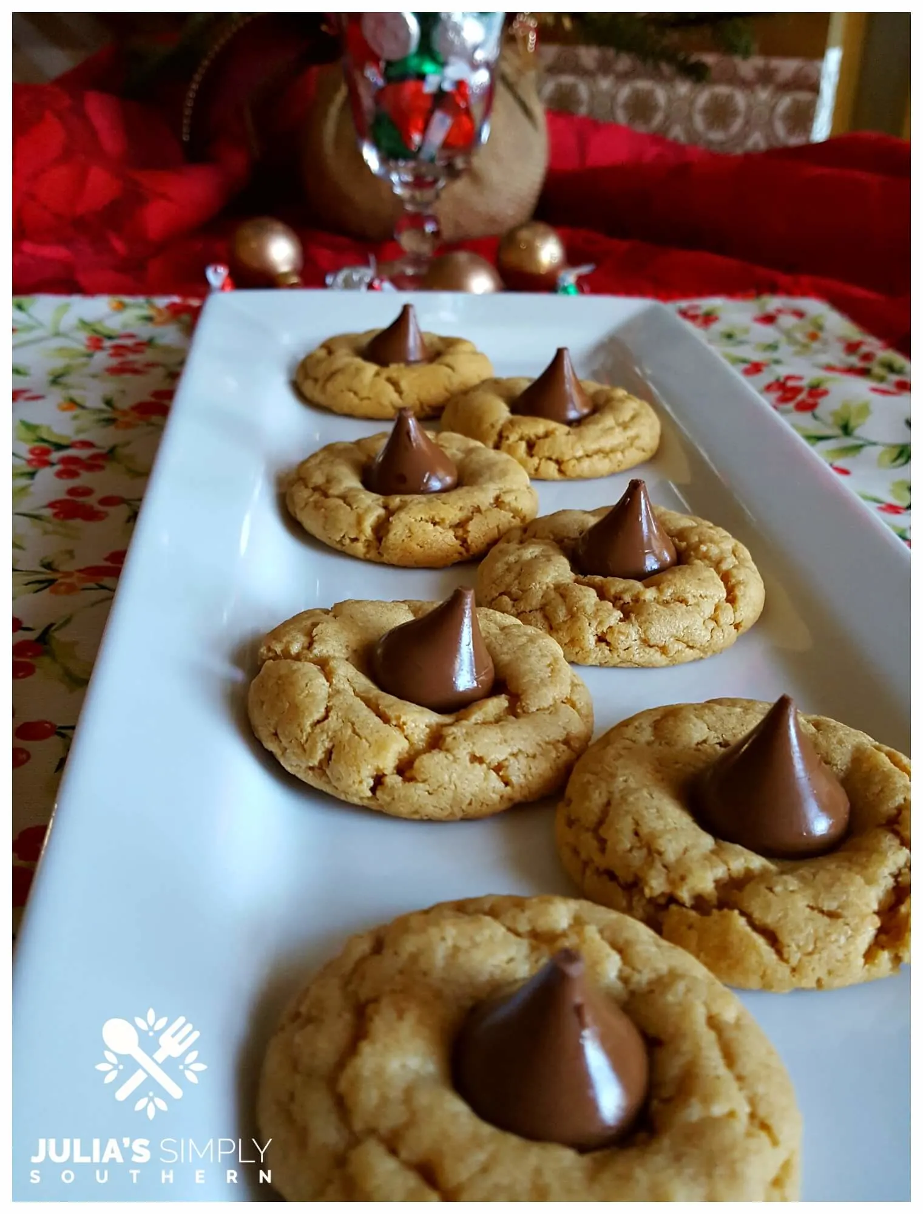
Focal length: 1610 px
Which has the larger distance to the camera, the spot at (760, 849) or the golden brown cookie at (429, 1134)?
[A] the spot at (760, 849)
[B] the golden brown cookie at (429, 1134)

[A]

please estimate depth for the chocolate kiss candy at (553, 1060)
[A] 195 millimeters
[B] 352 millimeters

[A]

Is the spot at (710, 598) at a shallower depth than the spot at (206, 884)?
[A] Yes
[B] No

[B]

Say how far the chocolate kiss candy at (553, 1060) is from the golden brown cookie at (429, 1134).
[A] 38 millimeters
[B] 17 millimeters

[B]

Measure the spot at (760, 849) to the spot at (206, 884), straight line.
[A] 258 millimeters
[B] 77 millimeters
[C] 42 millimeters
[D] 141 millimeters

[B]

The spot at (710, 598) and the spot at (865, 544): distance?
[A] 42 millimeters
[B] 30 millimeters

[B]

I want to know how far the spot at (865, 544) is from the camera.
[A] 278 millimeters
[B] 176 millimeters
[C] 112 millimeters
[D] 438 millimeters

[A]

